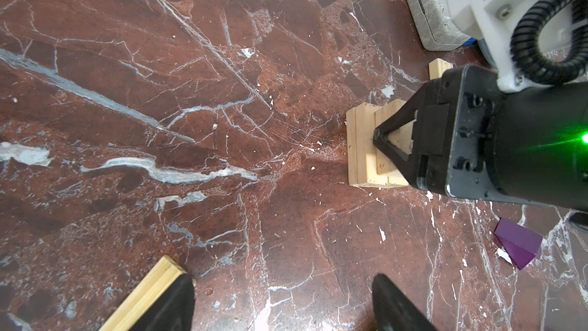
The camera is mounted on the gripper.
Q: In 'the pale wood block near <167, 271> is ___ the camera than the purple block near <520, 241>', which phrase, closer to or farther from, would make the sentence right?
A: closer to
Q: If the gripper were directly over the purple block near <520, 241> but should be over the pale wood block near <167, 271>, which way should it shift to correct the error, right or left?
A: left
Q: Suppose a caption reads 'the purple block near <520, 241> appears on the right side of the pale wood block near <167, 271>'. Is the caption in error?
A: no
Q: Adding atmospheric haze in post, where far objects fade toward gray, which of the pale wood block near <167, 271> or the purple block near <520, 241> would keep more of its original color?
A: the pale wood block
